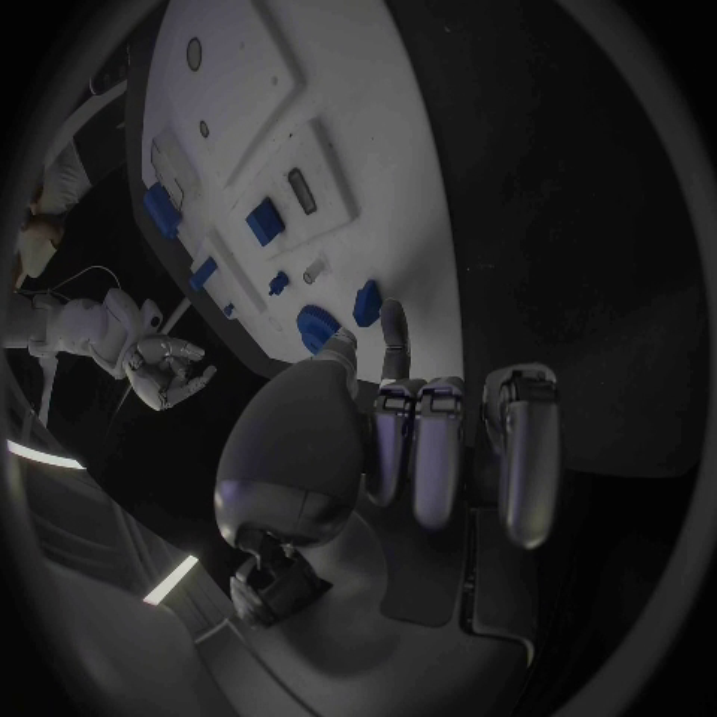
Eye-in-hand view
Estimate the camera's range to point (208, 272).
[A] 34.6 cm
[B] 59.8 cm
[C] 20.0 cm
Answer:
C
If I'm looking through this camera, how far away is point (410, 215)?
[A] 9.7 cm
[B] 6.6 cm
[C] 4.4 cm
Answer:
A
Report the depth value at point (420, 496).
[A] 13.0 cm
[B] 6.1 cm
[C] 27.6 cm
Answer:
B
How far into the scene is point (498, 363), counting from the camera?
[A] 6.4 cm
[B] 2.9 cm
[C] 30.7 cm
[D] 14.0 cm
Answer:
D
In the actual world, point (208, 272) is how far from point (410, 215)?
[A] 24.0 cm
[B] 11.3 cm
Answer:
A
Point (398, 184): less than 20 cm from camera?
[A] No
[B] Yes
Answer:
B
